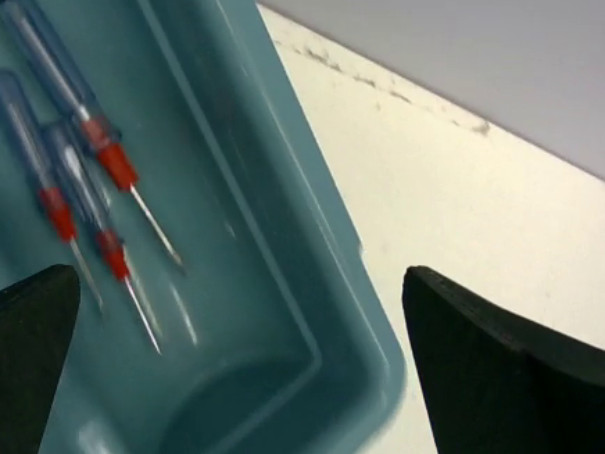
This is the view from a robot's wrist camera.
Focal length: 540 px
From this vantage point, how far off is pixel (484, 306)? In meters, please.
0.113 m.

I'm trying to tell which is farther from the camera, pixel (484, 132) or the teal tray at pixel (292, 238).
Pixel (484, 132).

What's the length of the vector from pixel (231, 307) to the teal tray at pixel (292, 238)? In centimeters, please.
6.4 cm.

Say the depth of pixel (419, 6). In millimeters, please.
299 mm.

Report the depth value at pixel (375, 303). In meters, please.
0.258 m.

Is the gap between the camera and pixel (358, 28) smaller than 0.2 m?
No.

